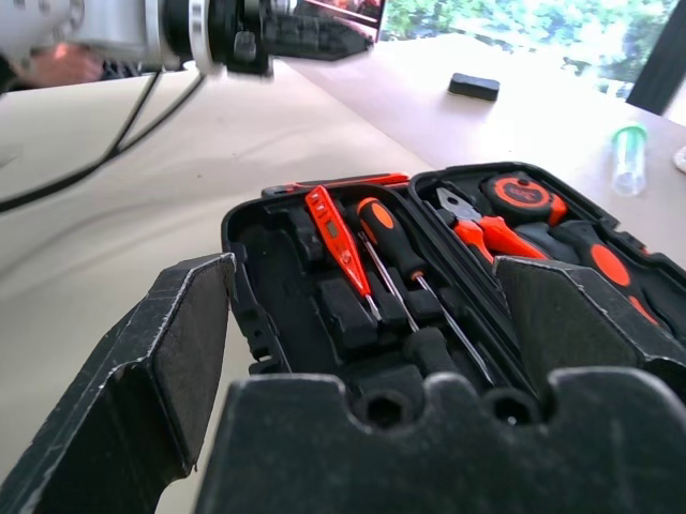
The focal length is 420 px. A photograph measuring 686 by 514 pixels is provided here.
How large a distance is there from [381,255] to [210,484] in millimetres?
255

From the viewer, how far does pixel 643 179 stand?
42.9 centimetres

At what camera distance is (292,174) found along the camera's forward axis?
406mm

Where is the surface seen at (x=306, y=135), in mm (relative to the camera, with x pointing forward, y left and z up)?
(470, 36, 134)

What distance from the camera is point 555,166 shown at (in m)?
0.438

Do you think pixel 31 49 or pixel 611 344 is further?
pixel 31 49

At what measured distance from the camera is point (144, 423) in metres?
0.061

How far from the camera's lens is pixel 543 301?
81mm

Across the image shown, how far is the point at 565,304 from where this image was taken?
7.3 cm

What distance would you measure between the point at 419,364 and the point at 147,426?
0.611 feet

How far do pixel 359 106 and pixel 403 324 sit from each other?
36.9cm

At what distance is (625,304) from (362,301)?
196mm

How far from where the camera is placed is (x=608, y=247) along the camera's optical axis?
306mm

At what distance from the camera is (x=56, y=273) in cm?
29.1

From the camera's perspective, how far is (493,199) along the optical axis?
34.0 cm

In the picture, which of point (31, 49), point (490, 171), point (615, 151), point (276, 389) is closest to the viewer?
point (276, 389)

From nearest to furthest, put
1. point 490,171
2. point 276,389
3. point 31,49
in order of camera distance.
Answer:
point 276,389
point 31,49
point 490,171

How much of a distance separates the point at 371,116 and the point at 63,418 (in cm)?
50.2

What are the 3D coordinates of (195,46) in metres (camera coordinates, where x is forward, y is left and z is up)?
(0.262, 0.089, 0.131)

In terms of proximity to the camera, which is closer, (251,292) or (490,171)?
(251,292)

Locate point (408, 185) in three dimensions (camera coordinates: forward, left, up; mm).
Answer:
(336, -56, 56)

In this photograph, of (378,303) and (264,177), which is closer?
(378,303)

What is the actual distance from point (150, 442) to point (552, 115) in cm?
61.6
